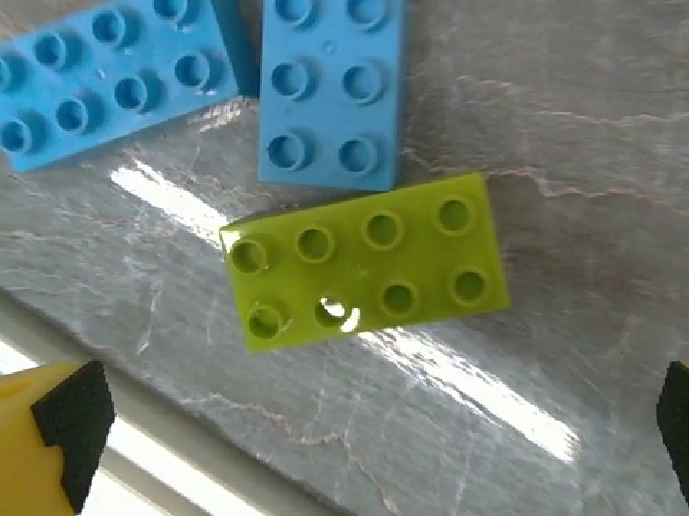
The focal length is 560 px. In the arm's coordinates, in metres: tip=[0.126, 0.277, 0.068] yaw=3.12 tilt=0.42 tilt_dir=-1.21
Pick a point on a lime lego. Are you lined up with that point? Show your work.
Lime lego: at (370, 260)
Going straight down, the gripper lands at: (407, 321)
Gap right in the image: about -0.009 m
Gap up in the image: about 0.013 m
Image right, in the arm's axes = (cos(yaw), sin(yaw)) = (cos(3.12), sin(3.12)) = (-1.000, 0.022)
Image up, in the arm's axes = (-sin(yaw), cos(yaw)) = (-0.022, -1.000)
Move = gap right * image right + gap up * image up = -0.009 * (-1.000, 0.022) + 0.013 * (-0.022, -1.000) = (0.009, -0.013) m
New position = tip + move = (0.126, 0.277) + (0.009, -0.013) = (0.135, 0.264) m
Distance to move = sqrt(0.009^2 + (-0.013)^2) = 0.016 m
Lined up (within 0.02 m)? 0.016 < 0.02, so yes
